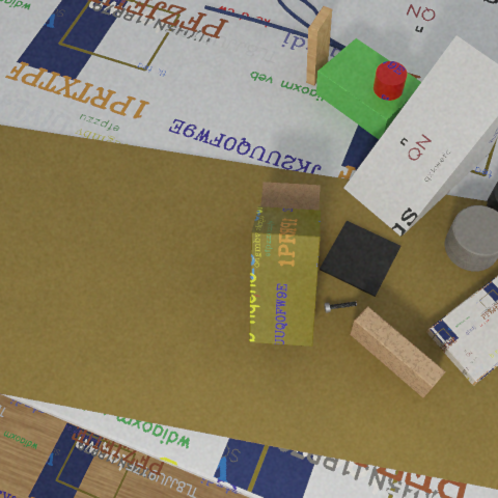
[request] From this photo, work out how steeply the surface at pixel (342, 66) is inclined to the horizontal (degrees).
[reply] 0 degrees
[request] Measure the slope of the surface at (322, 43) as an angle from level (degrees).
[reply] 90 degrees
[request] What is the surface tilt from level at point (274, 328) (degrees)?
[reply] 51 degrees
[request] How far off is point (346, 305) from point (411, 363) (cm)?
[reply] 7.2 cm
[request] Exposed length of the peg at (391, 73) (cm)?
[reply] 1.9 cm
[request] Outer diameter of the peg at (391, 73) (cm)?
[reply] 2.6 cm
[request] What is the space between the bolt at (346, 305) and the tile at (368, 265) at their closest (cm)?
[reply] 1.2 cm
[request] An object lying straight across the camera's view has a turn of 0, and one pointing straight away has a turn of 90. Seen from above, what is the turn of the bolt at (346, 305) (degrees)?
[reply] 7 degrees
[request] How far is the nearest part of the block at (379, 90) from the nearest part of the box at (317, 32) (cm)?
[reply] 0.7 cm
